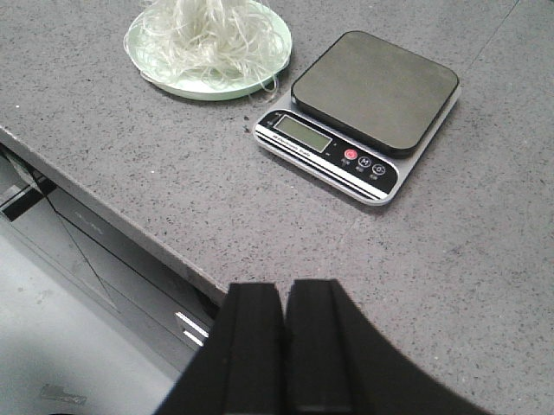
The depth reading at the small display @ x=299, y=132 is 16.0 inches.
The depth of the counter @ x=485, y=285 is 13.8 inches.
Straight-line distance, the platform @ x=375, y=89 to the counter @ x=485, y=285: 8.2 inches.
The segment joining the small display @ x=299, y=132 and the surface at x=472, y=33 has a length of 12.7 inches.
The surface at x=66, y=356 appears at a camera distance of 44.6 inches.
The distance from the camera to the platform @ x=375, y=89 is 16.8 inches.
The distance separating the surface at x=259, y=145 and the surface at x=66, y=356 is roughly 39.7 inches.
